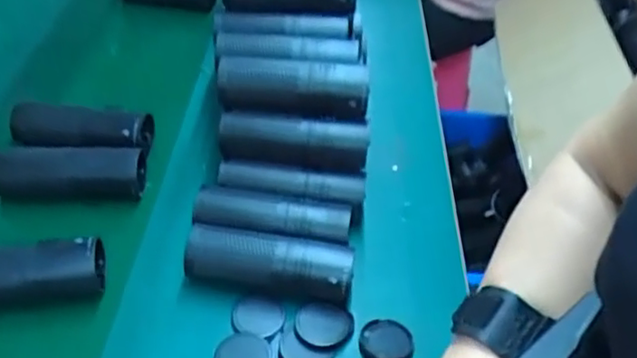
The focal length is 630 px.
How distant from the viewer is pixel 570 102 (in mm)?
1348

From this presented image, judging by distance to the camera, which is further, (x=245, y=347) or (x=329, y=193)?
(x=329, y=193)

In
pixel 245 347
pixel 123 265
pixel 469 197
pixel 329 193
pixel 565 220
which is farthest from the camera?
pixel 469 197

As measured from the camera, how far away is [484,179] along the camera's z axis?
1.454 meters

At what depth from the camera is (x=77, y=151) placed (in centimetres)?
71.5

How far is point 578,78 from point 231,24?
908mm

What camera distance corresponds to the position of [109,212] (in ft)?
2.434

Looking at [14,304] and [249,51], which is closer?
[14,304]

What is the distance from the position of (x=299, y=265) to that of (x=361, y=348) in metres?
0.098

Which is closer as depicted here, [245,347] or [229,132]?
[245,347]

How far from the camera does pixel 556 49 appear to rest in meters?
1.343

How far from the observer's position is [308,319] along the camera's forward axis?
0.588 metres

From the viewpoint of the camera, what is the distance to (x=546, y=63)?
1335 millimetres

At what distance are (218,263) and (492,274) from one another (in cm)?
31.6

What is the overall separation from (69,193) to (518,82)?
37.56 inches

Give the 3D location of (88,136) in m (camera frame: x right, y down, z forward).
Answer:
(-0.283, -0.052, 0.771)

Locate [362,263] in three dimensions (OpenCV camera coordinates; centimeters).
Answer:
(5.0, 9.6, 71.3)

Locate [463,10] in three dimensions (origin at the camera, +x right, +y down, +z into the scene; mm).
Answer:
(373, -433, 1602)

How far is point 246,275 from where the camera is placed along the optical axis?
61.5 cm

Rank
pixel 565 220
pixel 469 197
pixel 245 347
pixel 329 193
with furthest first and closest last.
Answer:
pixel 469 197, pixel 329 193, pixel 245 347, pixel 565 220

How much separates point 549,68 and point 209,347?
1.039 m

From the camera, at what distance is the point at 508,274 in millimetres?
365

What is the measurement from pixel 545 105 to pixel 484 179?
21.8 centimetres
